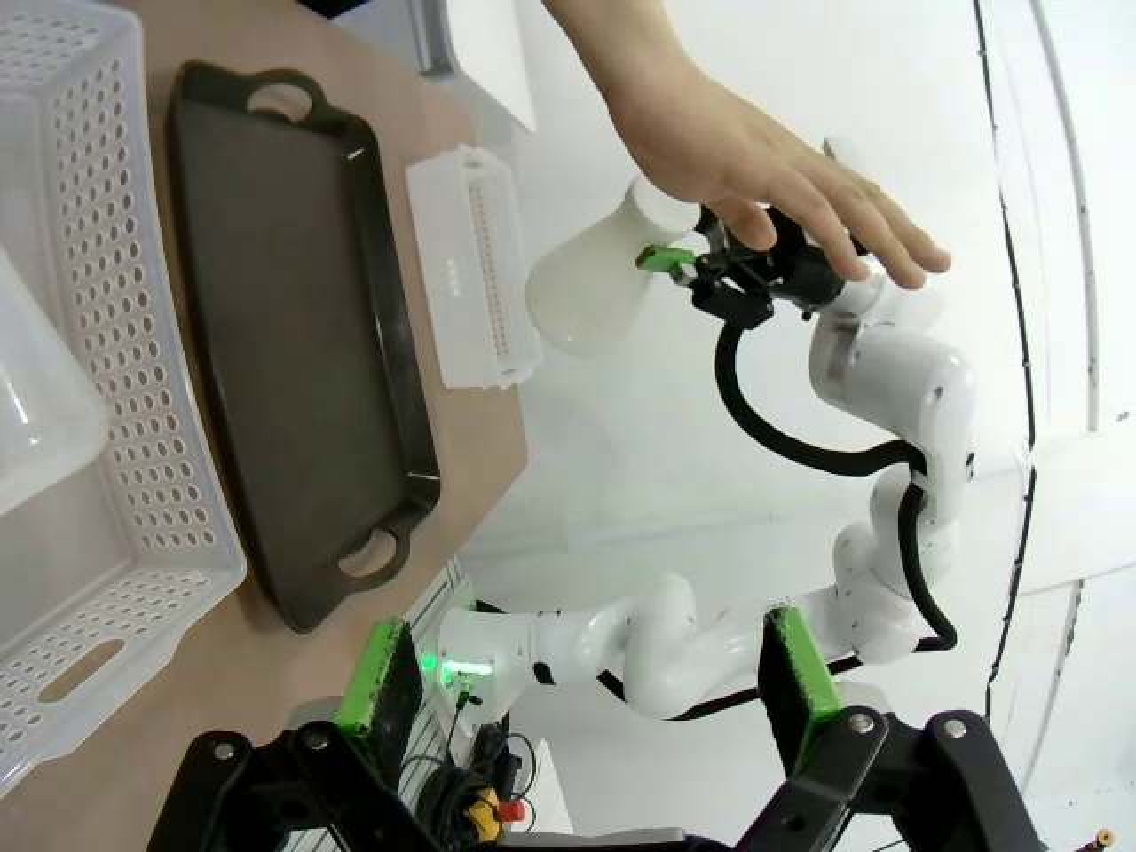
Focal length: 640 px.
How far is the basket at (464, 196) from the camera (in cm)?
73.9
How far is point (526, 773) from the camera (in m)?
1.237
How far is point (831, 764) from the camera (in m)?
0.083
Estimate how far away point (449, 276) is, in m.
0.711
